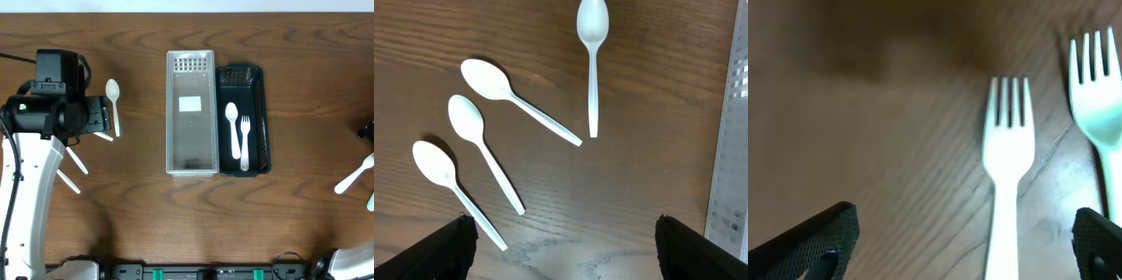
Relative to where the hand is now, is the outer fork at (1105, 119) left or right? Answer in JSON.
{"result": "right"}
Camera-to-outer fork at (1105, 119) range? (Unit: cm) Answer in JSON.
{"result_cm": 14}
